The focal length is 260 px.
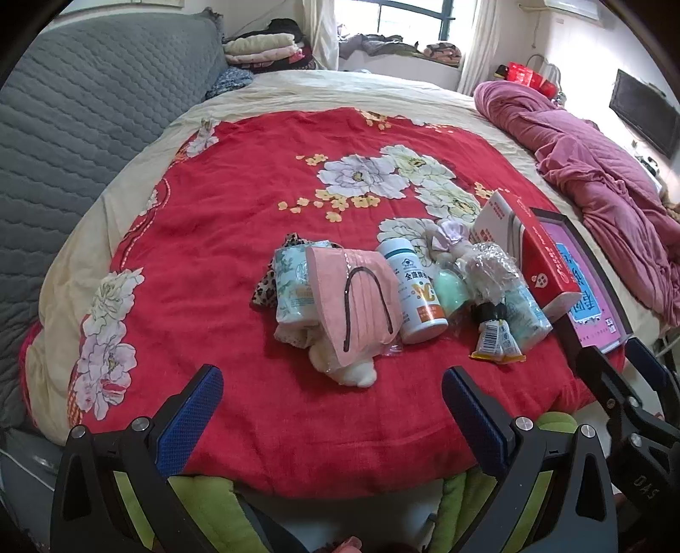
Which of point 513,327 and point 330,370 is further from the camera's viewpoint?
point 513,327

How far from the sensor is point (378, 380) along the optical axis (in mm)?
225

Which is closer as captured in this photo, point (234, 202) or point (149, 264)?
point (149, 264)

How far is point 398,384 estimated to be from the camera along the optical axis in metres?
0.224

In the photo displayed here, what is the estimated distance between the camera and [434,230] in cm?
31.8

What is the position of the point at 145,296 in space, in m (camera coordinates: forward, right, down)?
(0.250, -0.223, 0.006)

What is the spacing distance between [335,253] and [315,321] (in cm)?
5.6

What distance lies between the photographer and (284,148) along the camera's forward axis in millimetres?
486

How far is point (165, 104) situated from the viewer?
24.80 inches

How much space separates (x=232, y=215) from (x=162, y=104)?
0.792 meters

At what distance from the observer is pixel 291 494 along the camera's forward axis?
0.168 metres

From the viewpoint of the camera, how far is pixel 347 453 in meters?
0.186

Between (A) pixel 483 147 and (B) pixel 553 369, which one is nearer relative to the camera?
(B) pixel 553 369

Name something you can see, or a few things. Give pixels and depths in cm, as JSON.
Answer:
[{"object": "white bottle", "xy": [416, 292], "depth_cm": 24.5}]

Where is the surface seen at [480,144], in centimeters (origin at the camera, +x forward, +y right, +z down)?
(60.8, 43.4, -43.9)

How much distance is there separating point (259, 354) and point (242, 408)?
0.053 metres

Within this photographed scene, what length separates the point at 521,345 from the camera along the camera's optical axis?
22.9cm

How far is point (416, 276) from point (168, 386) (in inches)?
10.44
